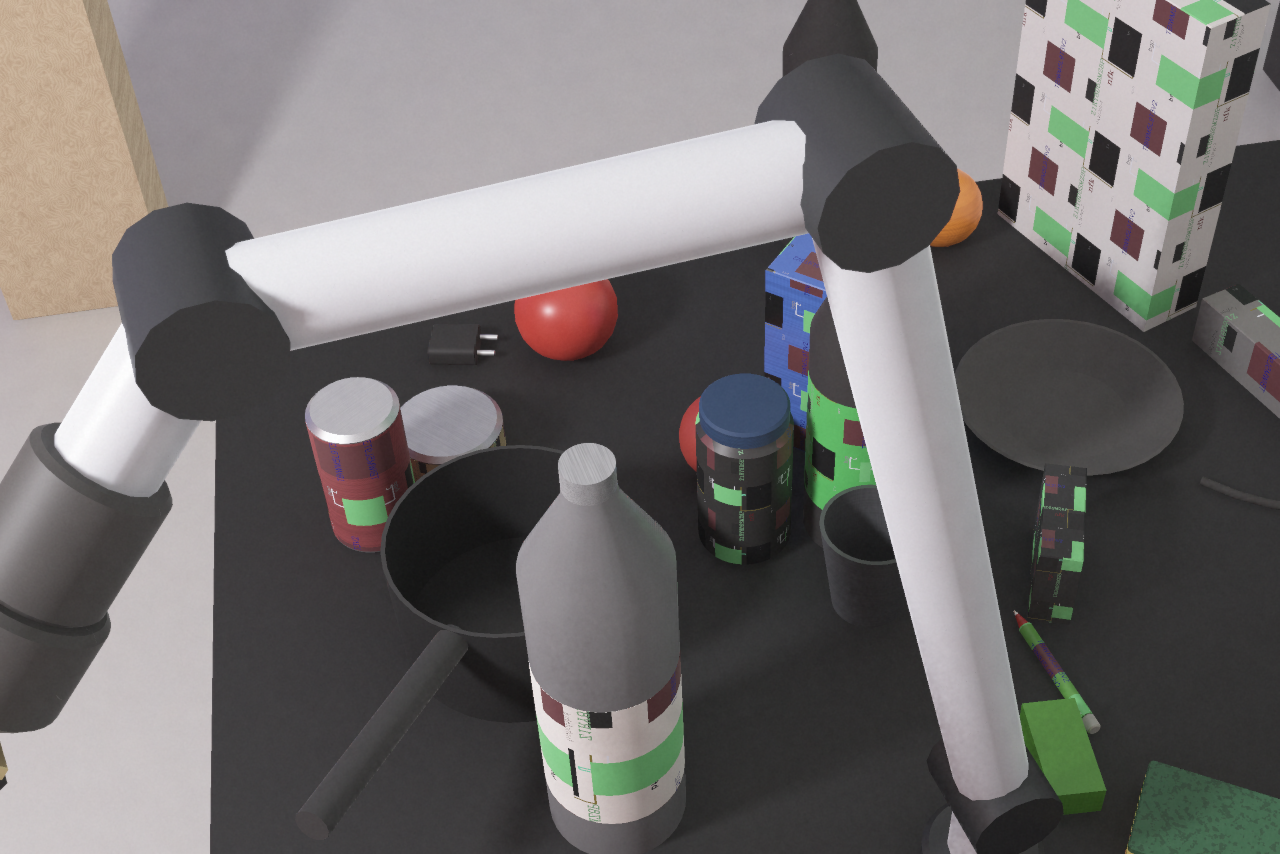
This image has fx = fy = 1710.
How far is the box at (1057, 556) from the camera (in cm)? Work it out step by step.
Real size ~ 11.0 cm
Edge pixels: (1053, 622), (1063, 465)
Apparent size = sqrt((1063 - 1053)**2 + (622 - 465)**2) = 157 px
Depth = focal length * real size / apparent size = 1710 * 11.0 / 157 = 119.8 cm
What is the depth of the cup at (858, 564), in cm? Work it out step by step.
Real size ~ 9.7 cm
Edge pixels: (840, 492), (875, 626)
Apparent size = sqrt((875 - 840)**2 + (626 - 492)**2) = 138 px
Depth = focal length * real size / apparent size = 1710 * 9.7 / 138 = 120.2 cm
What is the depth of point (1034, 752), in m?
1.094
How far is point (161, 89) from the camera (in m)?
2.901
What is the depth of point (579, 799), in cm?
103.2
